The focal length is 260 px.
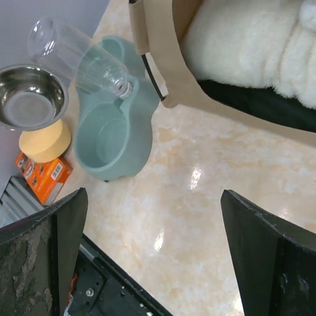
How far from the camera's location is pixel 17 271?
74mm

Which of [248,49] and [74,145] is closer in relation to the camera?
[248,49]

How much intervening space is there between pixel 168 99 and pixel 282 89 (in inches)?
7.33

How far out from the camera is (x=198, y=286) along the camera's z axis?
1.219 ft

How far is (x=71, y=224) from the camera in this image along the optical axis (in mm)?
121

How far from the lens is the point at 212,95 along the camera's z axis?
1.272ft

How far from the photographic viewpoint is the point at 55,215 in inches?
4.03

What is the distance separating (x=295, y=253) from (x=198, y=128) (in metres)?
0.368

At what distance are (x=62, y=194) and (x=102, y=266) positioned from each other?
0.621 feet

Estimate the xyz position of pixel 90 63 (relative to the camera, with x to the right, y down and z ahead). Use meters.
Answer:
(-0.099, -0.139, 0.379)

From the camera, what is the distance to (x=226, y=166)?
15.40 inches

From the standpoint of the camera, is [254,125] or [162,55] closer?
[162,55]

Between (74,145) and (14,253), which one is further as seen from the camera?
(74,145)

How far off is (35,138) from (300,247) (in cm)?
57.8

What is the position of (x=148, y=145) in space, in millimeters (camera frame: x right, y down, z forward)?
(-16, -22, 466)

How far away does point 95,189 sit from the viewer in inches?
20.41

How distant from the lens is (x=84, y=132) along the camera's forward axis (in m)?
0.511
